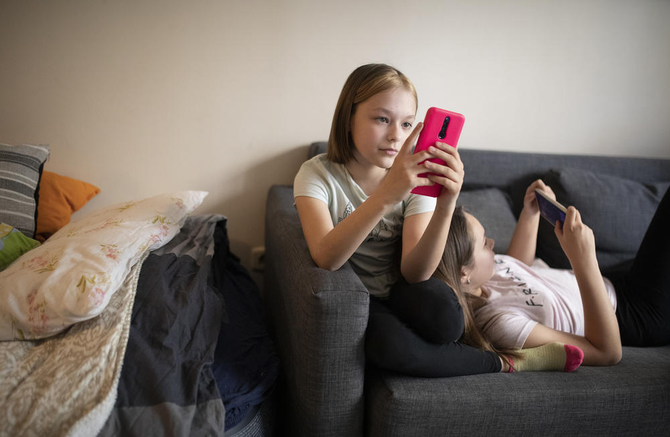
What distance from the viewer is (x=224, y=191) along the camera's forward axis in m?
1.73

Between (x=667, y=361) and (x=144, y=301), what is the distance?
129 cm

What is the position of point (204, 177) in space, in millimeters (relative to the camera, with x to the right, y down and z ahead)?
(-538, -172, 1704)

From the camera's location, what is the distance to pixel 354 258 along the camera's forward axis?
1154 millimetres

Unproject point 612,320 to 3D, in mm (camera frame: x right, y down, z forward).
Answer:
(688, 254, 1021)

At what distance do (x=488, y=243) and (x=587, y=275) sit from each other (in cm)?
28

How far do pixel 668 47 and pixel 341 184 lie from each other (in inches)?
72.5

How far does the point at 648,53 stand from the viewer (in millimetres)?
1893

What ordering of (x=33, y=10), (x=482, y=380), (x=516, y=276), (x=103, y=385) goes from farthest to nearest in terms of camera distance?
(x=33, y=10), (x=516, y=276), (x=482, y=380), (x=103, y=385)

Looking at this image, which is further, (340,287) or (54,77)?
(54,77)

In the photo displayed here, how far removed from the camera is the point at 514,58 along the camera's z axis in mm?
1799

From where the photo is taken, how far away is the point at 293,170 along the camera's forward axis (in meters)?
1.75

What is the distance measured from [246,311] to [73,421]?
0.62 m

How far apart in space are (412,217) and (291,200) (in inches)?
21.7

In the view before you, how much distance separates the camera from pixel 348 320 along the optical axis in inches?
33.0

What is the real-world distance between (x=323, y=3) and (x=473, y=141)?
0.87 metres

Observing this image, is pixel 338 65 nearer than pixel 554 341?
No

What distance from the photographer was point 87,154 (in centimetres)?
160

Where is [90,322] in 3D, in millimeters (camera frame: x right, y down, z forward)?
(-500, 212, 842)

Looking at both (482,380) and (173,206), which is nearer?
(482,380)

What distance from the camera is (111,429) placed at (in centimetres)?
72

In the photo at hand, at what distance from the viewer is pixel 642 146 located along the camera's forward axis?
6.61ft

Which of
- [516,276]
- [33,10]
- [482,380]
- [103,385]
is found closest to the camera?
[103,385]
